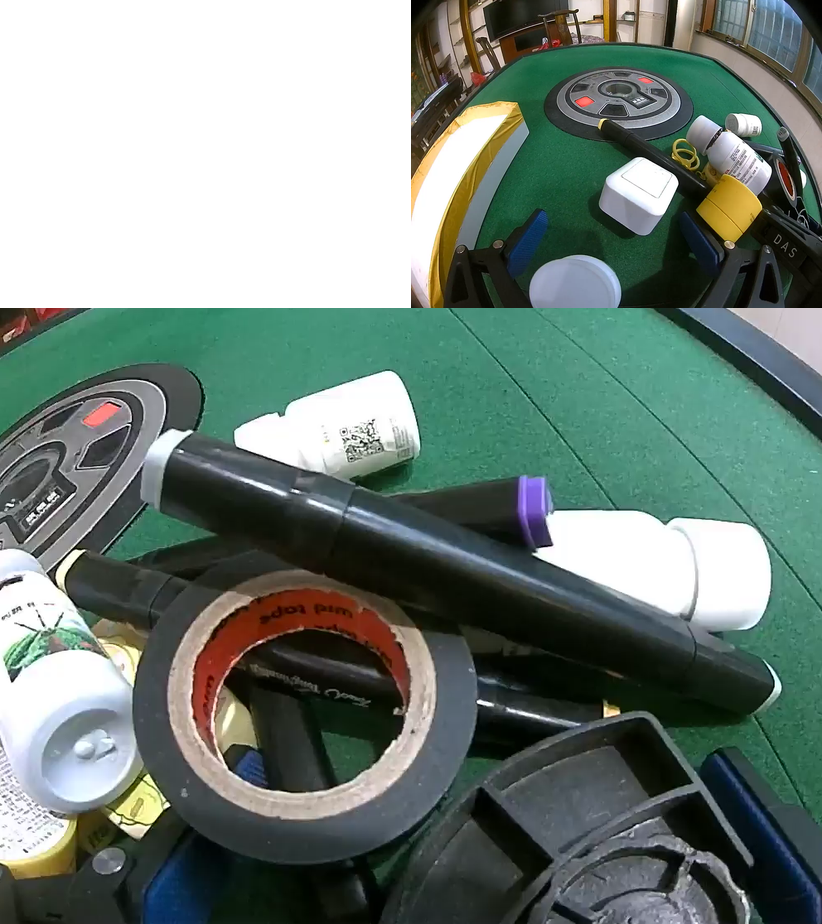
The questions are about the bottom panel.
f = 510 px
Jaw opening for the thick black marker at 455,572? Tell me briefly.
Answer: Around 0.016 m, I'd say.
